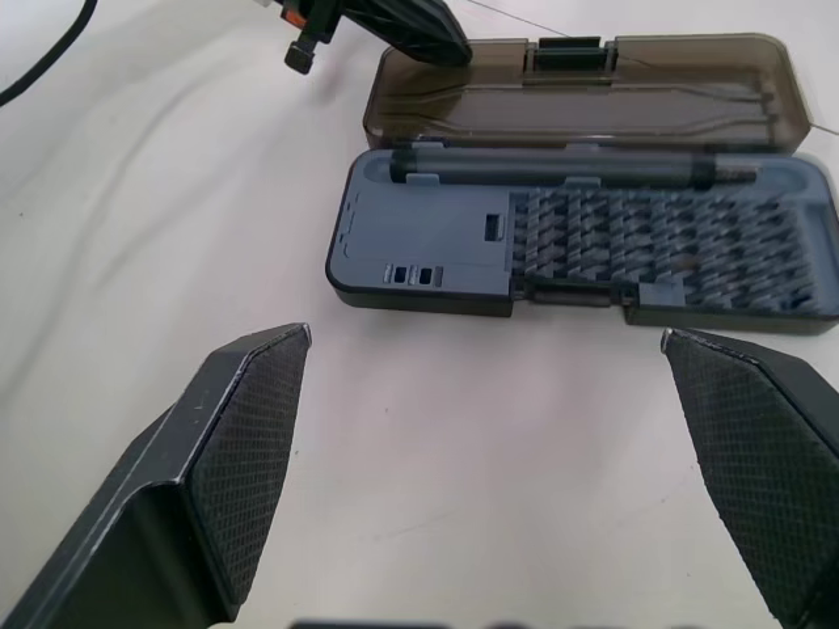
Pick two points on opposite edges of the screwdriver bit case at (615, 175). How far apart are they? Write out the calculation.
True span ≈ 20.3 cm
Endpoints: (354, 163), (829, 186)
Span in pixels = √((829 − 354)² + (186 − 163)²) = 476 px
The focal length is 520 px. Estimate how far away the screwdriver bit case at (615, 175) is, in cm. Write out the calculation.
Depth = focal length × true span ÷ span in pixels = 520 × 20.3 ÷ 476 = 22.2 cm
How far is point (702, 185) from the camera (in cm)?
21.4
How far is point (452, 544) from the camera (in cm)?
17.3
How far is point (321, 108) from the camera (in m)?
0.30
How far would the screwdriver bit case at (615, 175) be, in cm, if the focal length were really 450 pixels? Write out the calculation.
Depth = focal length × true span ÷ span in pixels = 450 × 20.3 ÷ 476 = 19.2 cm
